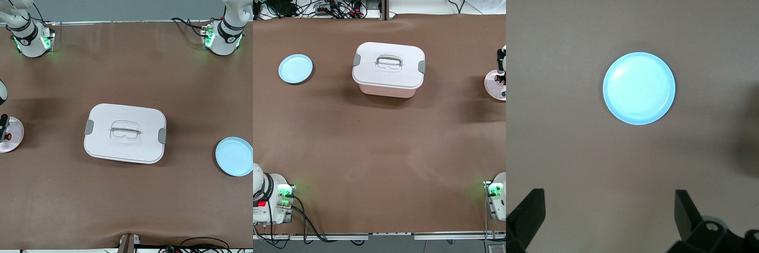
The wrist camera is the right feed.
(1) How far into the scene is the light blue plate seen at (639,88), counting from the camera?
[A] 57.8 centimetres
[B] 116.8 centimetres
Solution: A
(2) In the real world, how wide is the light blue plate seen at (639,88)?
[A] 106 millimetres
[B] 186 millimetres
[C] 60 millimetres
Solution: B
